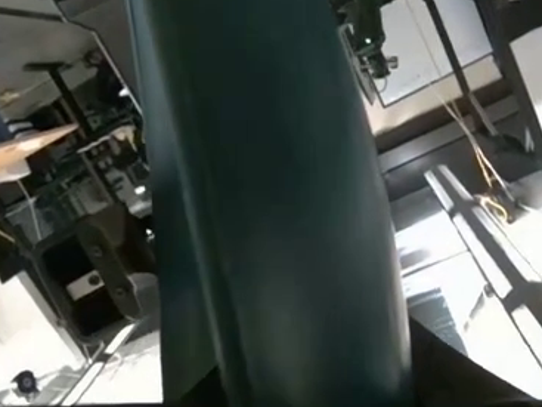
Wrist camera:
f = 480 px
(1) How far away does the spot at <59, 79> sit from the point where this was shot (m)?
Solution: About 4.20 m
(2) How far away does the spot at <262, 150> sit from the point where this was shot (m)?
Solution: About 0.06 m
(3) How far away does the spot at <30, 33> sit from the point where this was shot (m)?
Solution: About 3.27 m
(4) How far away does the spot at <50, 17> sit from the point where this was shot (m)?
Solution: About 3.20 m
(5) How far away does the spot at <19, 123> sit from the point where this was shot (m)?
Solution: About 4.37 m
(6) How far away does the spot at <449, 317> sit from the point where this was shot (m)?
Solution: About 3.21 m
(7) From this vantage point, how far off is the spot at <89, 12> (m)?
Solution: About 0.42 m
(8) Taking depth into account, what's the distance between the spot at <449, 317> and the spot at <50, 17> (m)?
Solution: About 3.30 m
